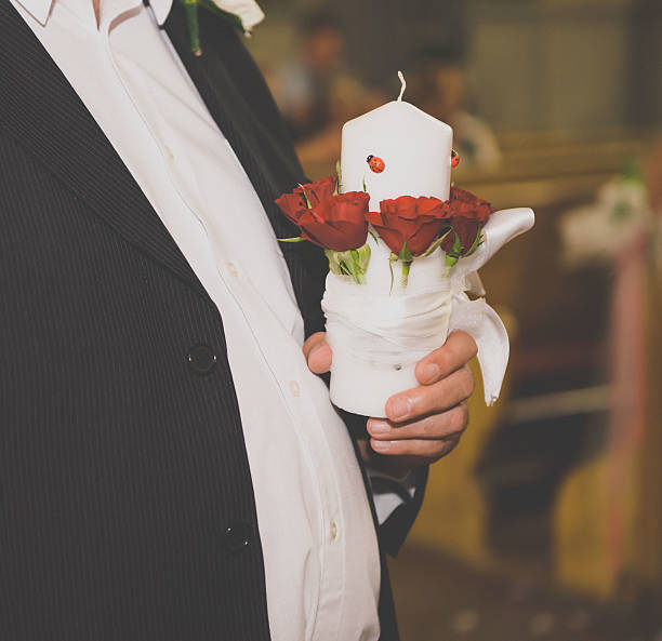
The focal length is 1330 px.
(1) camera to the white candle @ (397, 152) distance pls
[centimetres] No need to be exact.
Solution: It's roughly 86 cm from the lens.
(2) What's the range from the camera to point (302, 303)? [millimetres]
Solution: I'd say 1003 mm.
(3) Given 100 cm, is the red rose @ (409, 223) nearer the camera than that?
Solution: yes
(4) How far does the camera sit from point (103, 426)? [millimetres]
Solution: Depth: 854 mm.
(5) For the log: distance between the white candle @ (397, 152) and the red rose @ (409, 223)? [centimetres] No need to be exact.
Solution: Looks like 5 cm.
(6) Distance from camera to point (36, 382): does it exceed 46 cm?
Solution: yes
